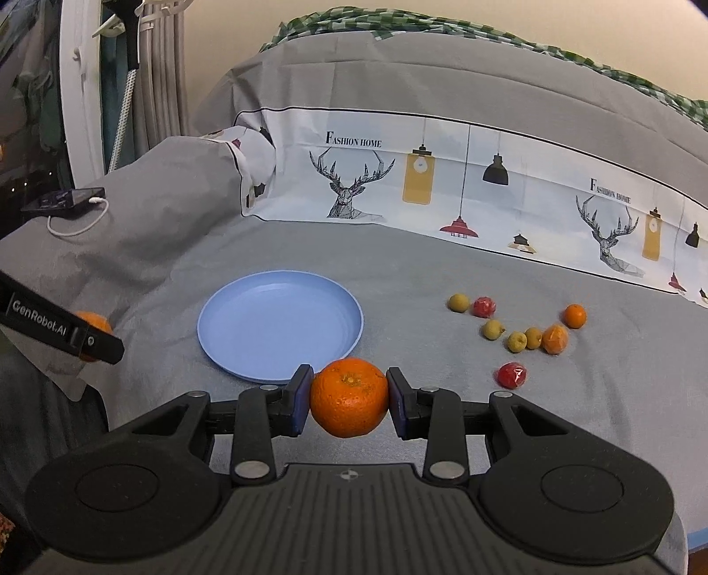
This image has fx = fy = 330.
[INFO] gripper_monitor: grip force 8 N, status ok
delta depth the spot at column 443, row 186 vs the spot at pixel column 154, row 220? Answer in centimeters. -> 26.1 centimetres
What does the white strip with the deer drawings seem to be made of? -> printed fabric
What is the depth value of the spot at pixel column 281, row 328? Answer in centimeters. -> 40.7 centimetres
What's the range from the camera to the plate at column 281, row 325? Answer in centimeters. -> 41.3 centimetres
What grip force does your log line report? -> 8 N
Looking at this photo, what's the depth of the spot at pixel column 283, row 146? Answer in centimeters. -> 71.9 centimetres
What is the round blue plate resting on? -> The blue plate is resting on a grey cloth.
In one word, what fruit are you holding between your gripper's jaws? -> orange
